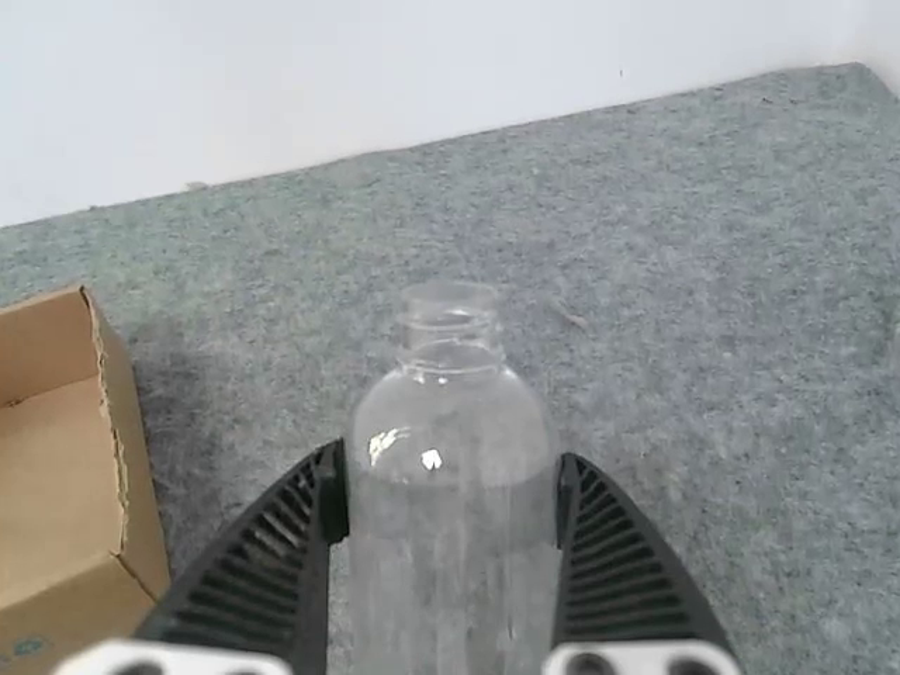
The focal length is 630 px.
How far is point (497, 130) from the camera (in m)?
0.506
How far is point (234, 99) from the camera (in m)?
0.436
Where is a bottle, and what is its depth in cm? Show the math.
Location: (473, 474)
Edges: (349, 479), (554, 477)
Span in pixels = √((554 - 349)² + (479 - 477)²) = 205 px
True span ≈ 4.2 cm
Distance from the camera = focal length · true span / span in pixels = 630 · 4.2 / 205 = 12.9 cm
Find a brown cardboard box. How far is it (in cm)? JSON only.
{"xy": [76, 509], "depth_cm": 27.5}
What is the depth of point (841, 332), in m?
0.329
